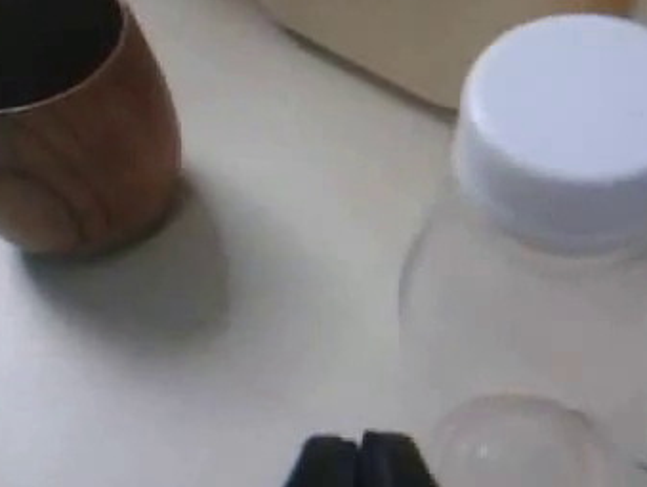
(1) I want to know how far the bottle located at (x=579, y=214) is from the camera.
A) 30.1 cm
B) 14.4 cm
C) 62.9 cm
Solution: B
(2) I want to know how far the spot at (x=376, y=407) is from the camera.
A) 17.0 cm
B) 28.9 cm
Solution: B
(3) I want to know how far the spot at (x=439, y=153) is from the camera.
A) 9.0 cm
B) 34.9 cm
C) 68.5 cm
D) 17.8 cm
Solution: B
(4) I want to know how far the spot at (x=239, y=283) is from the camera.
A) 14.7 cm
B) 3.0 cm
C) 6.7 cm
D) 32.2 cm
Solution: D
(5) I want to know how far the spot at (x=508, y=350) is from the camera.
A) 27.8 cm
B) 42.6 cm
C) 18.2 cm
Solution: C
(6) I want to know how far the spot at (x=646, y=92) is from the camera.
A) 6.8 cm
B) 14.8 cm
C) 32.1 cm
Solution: B
